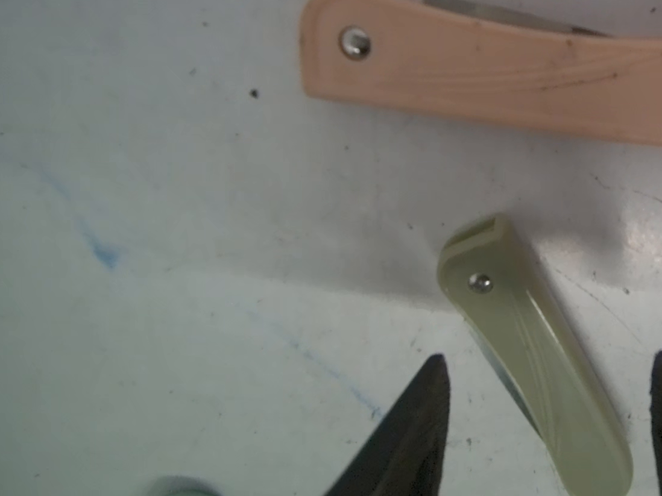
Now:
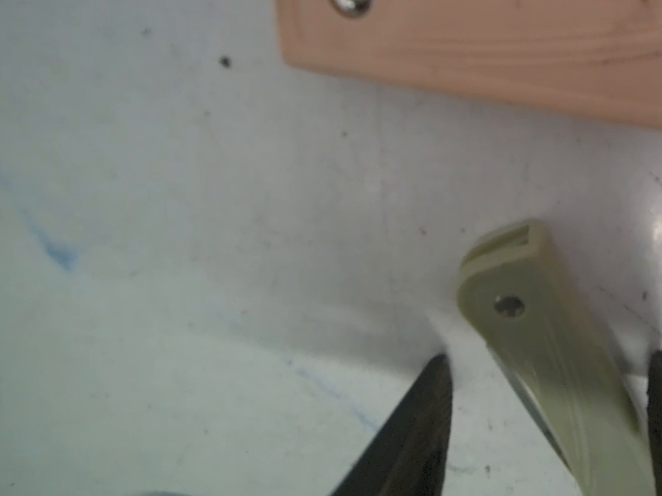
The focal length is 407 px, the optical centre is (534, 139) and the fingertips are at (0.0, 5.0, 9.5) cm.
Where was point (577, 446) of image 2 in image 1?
[542, 407]
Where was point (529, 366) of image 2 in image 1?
[499, 335]
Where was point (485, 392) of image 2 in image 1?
[464, 368]
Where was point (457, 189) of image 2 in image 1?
[437, 190]
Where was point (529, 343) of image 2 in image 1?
[498, 314]
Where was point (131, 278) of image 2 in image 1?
[165, 273]
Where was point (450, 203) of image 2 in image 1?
[431, 201]
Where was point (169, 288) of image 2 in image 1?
[196, 281]
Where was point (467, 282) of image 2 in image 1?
[445, 265]
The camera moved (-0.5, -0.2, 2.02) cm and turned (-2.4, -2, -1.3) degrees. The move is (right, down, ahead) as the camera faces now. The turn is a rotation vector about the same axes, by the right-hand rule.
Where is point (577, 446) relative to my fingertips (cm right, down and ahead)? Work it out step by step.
In image 1: (542, 407)
Lens distortion: small
With the camera's turn undone = (542, 407) rotated by (2.4, 2, 1.3) degrees = (550, 384)
Shift in y = 384 − 446 = -62 px
Pixels from centre = 384 − 139 = 245 px
Depth = (focal length × move down − pixels from centre × move ahead) ÷ shift = (407 × (-0.2) − 245 × 2.02) ÷ (-62) = (-81.4 − 494.9) ÷ (-62) = -576.3 ÷ (-62) = 9.3 cm
Right of the camera ≈ 1.0 cm
Down from the camera ≈ 6.6 cm
From the fingertips = (right, down, depth) − fingertips = (1.0, 6.6, 9.3) − (0.0, 5.0, 9.5) = (1.0, 1.6, -0.2) cm
Between the fingers? maybe
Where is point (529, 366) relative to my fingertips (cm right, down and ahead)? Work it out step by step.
In image 1: (499, 335)
Lens distortion: small
With the camera's turn undone = (499, 335) rotated by (2.4, 2, 1.3) degrees = (510, 313)
Shift in y = 313 − 366 = -53 px
Pixels from centre = 313 − 139 = 174 px
Depth = (focal length × move down − pixels from centre × move ahead) ÷ shift = (407 × (-0.2) − 174 × 2.02) ÷ (-53) = (-81.4 − 351.48) ÷ (-53) = -432.88 ÷ (-53) = 8.2 cm
Right of the camera ≈ -0.1 cm
Down from the camera ≈ 4.3 cm
From the fingertips = (right, down, depth) − fingertips = (-0.1, 4.3, 8.2) − (0.0, 5.0, 9.5) = (-0.1, -0.7, -1.3) cm
Between the fingers? maybe
